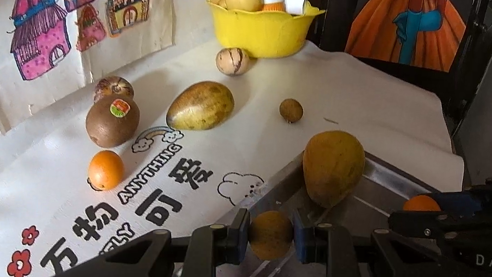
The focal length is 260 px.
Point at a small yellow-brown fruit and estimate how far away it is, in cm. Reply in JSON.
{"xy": [271, 235], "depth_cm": 13.0}
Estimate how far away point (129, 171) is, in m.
0.222
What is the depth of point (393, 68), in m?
0.882
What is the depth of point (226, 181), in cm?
23.2
